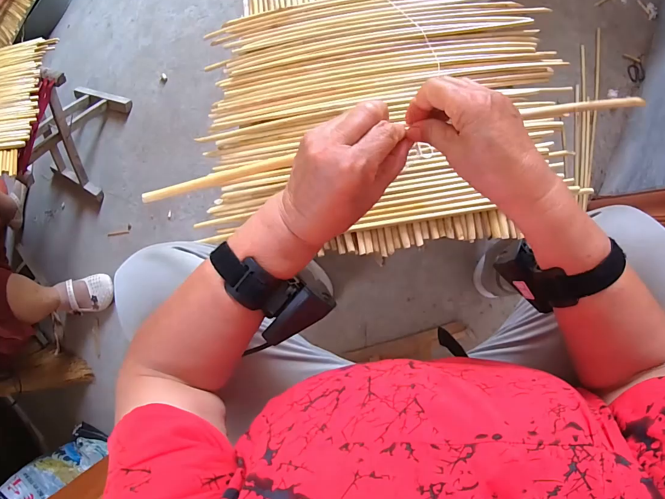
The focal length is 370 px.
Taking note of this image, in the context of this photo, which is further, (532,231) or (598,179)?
(598,179)

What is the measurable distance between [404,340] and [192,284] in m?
0.561

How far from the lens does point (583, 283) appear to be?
0.226 meters

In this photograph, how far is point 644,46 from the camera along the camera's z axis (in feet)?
1.984

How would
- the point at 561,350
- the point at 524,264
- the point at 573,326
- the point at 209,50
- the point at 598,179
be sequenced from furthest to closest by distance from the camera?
the point at 209,50 > the point at 598,179 > the point at 561,350 > the point at 524,264 > the point at 573,326

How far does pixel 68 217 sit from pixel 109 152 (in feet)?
0.787

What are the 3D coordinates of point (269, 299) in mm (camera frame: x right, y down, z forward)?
(-53, 42, 309)

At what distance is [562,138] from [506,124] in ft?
2.055

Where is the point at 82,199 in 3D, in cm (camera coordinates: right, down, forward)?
(-72.7, -11.2, 88.4)

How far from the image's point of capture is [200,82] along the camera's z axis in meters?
0.810

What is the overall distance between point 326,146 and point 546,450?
24.6cm

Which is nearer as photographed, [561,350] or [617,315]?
[617,315]

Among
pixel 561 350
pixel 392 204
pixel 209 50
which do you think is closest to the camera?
pixel 561 350

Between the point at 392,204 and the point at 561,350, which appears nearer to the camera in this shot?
the point at 561,350

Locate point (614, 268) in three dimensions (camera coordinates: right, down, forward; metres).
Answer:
(0.207, 0.021, 0.219)

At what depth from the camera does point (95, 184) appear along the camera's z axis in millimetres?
872

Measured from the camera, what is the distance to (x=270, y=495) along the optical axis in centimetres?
18.9

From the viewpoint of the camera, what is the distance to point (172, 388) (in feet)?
0.939

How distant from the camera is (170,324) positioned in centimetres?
28.7

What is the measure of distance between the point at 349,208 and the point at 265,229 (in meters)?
0.072

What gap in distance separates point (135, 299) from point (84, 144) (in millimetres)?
831

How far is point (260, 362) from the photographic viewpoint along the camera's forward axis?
15.90 inches

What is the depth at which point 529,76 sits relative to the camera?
17.85 inches
